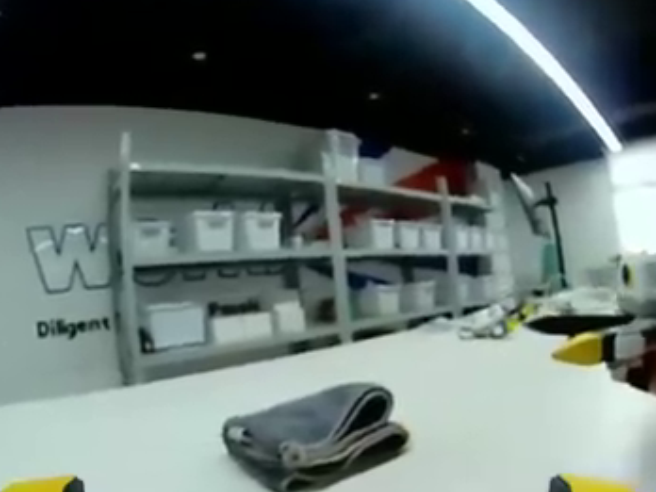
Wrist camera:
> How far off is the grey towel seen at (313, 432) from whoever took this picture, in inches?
16.4
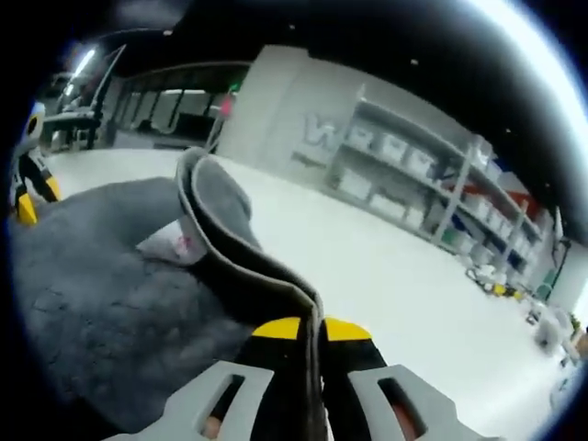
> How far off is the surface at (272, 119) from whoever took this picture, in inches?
90.4
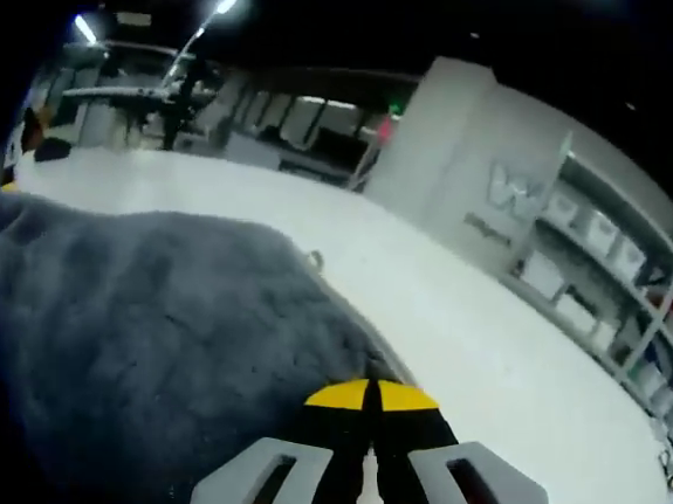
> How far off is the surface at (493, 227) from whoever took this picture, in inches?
80.0
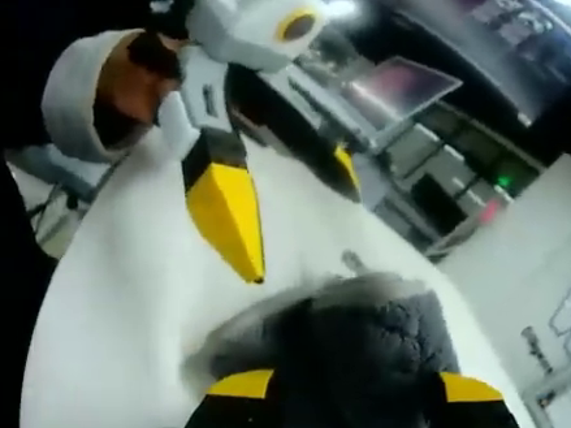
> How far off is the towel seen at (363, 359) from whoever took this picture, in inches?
4.0
